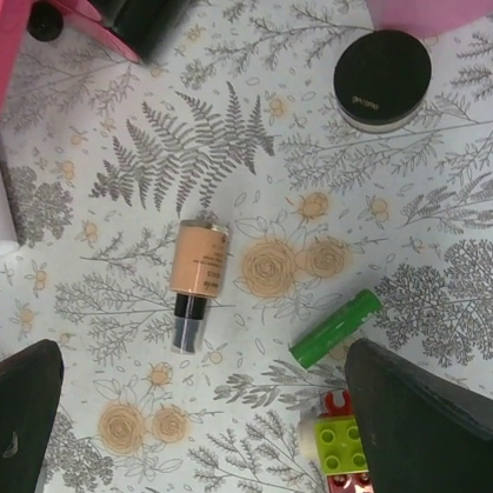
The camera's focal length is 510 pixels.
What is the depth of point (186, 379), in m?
0.392
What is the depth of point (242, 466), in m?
0.375
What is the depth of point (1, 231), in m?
0.416
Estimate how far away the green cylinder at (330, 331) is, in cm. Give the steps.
True size ≈ 6.8 cm
Edge pixels: (297, 359), (376, 296)
Size in pixels = √((376 - 297)² + (359 - 296)²) = 101 px
Distance from the camera = focal length × true size / size in pixels = 510 × 6.8 / 101 = 34.3 cm
